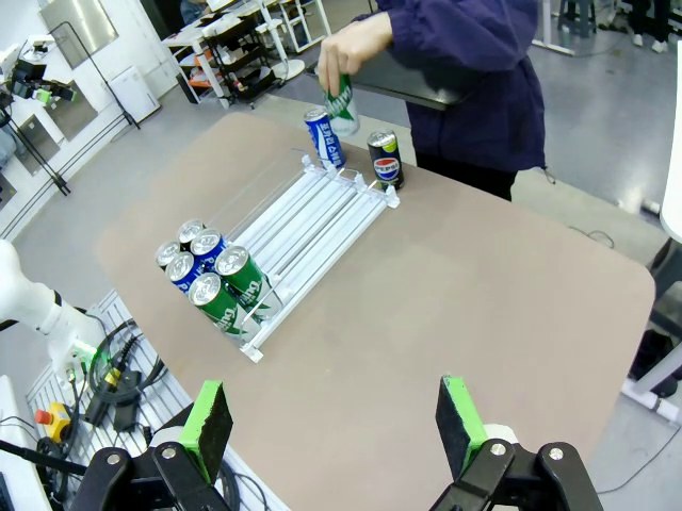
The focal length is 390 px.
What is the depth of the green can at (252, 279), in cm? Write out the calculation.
Actual span ~ 4.8 cm
Edges: (236, 293), (262, 272)
Span in pixels = sqrt((262 - 236)**2 + (293 - 272)**2) = 33 px
Depth = focal length * actual span / span in pixels = 390 * 4.8 / 33 = 56.7 cm
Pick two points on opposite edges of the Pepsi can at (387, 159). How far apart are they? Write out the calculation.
Actual span ~ 4.7 cm
Edges: (373, 162), (399, 157)
Span in pixels = sqrt((399 - 373)**2 + (162 - 157)**2) = 26 px
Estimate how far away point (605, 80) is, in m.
2.181
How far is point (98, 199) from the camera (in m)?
2.985
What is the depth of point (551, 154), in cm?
187.1
